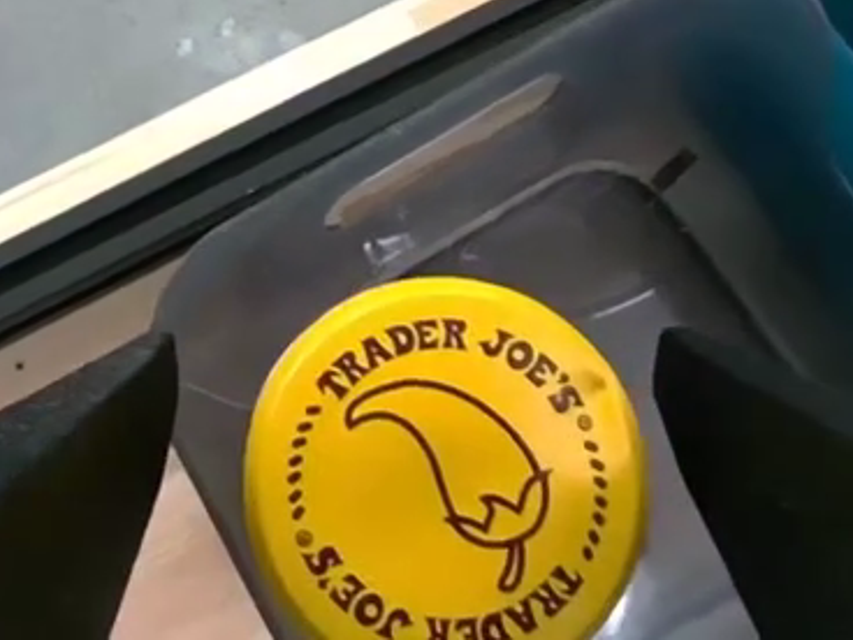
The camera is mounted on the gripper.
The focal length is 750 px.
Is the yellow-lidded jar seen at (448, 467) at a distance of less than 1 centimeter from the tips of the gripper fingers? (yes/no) No
